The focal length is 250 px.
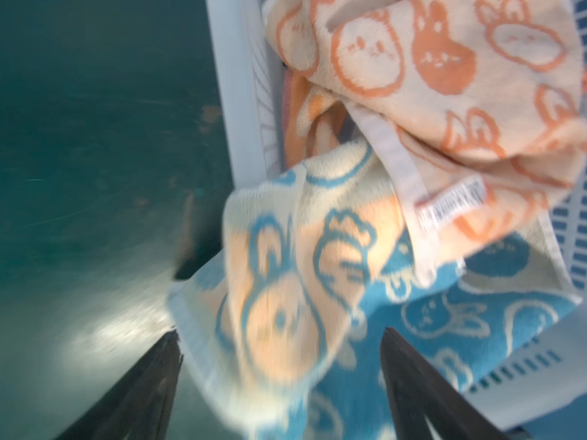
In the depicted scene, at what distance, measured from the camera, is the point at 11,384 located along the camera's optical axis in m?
0.199

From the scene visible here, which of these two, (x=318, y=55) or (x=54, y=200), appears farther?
(x=54, y=200)

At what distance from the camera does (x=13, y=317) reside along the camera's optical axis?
187 mm

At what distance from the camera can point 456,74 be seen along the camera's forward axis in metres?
0.145

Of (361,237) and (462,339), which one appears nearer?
(361,237)

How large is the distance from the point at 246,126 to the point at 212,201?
0.355 feet

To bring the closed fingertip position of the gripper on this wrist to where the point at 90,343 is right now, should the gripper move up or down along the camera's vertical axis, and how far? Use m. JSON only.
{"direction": "down", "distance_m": 0.056}

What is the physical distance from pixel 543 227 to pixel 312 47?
222 mm

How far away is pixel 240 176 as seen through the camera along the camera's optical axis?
115 millimetres

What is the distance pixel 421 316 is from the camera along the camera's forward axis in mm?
198

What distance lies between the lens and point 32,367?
0.656ft

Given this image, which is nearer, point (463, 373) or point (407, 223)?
point (407, 223)

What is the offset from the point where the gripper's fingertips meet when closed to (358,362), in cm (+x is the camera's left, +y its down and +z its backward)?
(-5.1, 4.1, -7.3)

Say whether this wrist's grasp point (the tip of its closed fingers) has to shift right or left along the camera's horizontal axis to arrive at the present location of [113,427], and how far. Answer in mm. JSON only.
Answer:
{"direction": "left", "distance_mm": 34}

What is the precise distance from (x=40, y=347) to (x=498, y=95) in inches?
14.68

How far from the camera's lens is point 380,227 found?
0.139 meters

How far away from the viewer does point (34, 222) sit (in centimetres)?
17.5

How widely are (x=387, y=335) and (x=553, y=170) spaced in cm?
13.9

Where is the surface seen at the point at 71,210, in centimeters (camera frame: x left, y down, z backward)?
(17.5, -0.7, -18.0)

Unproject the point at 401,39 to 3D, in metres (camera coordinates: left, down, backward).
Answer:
(-0.059, -0.094, -0.138)

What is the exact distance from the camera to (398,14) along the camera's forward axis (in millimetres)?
137

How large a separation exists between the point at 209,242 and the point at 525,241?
0.873 feet

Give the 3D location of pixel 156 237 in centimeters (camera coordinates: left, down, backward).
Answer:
(11.7, 1.4, -20.0)

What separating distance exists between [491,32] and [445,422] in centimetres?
18.6

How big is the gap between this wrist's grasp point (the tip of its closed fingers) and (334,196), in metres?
0.079
